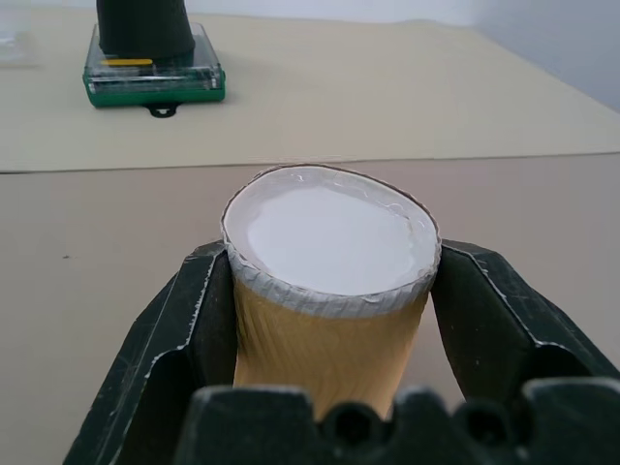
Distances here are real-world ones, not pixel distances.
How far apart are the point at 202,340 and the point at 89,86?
0.333 m

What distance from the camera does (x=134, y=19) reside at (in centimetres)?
32.1

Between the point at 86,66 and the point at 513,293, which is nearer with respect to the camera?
the point at 513,293

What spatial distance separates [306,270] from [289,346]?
0.054 ft

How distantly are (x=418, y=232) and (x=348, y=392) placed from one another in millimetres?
42

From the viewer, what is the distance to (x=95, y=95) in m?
0.319

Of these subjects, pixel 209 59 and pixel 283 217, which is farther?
pixel 209 59

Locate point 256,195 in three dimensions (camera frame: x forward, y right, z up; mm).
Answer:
(105, -13, 10)

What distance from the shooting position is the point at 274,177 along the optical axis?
112 millimetres

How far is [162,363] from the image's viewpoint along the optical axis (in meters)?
0.058

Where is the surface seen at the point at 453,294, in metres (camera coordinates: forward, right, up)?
(0.083, 0.033, -0.014)

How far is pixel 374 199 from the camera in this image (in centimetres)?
10.9

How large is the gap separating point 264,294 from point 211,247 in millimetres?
20

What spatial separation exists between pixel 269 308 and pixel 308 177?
0.048 m

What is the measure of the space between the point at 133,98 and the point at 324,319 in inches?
12.82

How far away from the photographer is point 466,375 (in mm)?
76

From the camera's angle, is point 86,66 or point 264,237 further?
point 86,66

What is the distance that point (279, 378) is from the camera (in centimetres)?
8.6

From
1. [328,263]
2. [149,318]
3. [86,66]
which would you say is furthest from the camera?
[86,66]

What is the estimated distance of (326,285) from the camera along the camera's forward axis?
7.7 cm

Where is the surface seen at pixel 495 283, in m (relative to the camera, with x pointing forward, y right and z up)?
(0.068, 0.034, -0.009)

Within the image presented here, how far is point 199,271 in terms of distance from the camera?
76mm

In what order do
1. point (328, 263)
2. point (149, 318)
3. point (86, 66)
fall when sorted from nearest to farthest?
point (149, 318) → point (328, 263) → point (86, 66)
